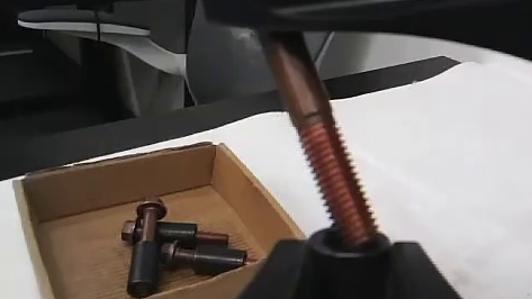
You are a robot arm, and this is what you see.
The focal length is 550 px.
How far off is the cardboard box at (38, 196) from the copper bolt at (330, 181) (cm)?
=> Approximately 37.7 cm.
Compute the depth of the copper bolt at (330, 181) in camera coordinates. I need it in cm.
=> 11.1 cm or so.
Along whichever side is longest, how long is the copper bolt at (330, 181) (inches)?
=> close to 1.9 in
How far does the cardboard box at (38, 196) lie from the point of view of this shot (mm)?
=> 414 mm.
